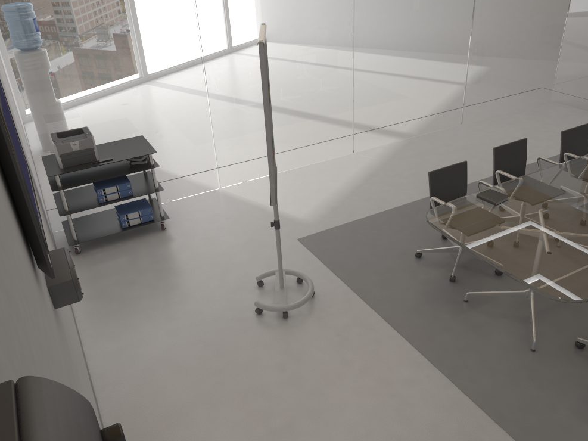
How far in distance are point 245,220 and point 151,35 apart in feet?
6.73

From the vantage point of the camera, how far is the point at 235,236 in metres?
5.24

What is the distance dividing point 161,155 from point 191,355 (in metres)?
2.64

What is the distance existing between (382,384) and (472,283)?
1376mm

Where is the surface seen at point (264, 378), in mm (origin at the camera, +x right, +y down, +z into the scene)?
(-202, 1070, 3584)

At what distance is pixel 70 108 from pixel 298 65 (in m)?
2.51

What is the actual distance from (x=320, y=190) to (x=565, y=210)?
9.01 ft

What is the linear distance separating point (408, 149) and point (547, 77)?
9.67 feet

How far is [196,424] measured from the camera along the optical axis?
129 inches

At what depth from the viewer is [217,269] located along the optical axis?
15.6 feet

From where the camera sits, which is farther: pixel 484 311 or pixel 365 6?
pixel 365 6

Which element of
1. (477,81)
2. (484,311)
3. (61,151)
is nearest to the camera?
(484,311)

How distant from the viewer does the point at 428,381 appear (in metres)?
3.49

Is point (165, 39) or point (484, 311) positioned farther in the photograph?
point (165, 39)

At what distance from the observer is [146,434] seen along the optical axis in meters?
3.23

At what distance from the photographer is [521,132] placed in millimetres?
7287

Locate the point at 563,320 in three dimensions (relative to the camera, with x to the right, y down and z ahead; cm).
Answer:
(200, 74, 392)

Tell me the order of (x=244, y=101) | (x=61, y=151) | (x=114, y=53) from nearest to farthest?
(x=61, y=151)
(x=114, y=53)
(x=244, y=101)

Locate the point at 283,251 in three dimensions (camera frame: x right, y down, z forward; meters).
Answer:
(-0.10, 0.29, 4.96)

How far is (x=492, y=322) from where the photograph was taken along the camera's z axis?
3943mm

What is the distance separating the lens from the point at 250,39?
565 centimetres

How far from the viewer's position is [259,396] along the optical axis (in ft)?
11.3
